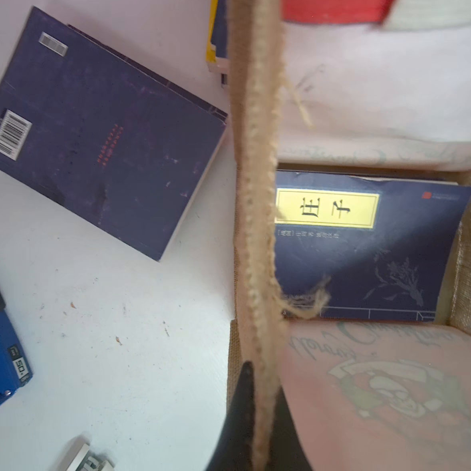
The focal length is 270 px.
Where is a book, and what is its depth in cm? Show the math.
Pixel: (99, 134)
Edges: (1, 81), (196, 189)
Size in the image = √((196 - 1)² + (189 - 81)²) = 223 px
Actual size ≈ 19.5 cm
Distance = focal length × actual size / size in the image = 270 × 19.5 / 223 = 23.6 cm
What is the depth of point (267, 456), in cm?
6.2
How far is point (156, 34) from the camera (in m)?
0.285
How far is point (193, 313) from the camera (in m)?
0.305
